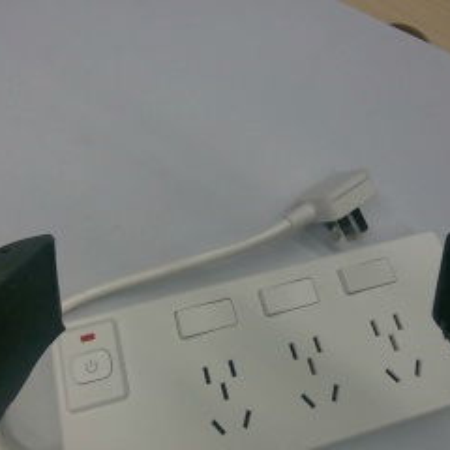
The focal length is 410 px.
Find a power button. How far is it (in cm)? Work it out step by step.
Pixel: (90, 364)
Endpoints: (71, 371), (111, 361)
Size in pixels = √((111 - 71)² + (371 - 361)²) = 41 px
Real size ≈ 1.9 cm
Distance = focal length · real size / size in pixels = 410 · 1.9 / 41 = 19.0 cm
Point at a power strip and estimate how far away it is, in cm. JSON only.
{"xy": [295, 357], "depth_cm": 19.8}
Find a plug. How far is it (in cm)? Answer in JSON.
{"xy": [336, 197], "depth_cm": 21.8}
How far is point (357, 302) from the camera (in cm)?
20.8
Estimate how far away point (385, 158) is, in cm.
26.9
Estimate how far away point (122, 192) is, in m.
0.255
